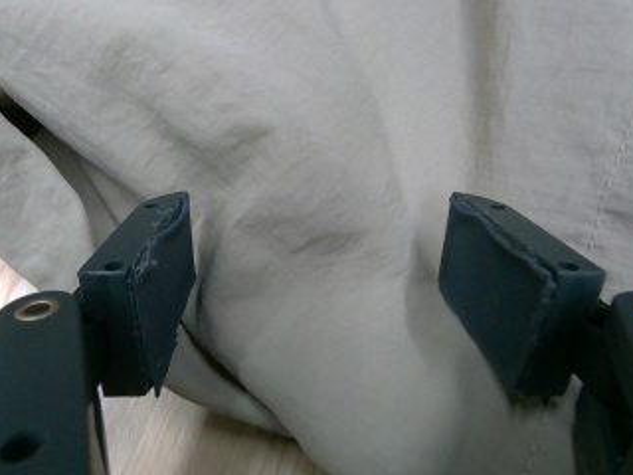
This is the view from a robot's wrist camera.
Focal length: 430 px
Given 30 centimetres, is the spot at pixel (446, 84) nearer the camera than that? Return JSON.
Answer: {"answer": true}
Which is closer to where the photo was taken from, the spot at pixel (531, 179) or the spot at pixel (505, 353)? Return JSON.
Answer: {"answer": "spot at pixel (505, 353)"}
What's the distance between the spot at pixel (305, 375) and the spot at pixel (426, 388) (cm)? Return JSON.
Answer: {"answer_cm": 2.5}
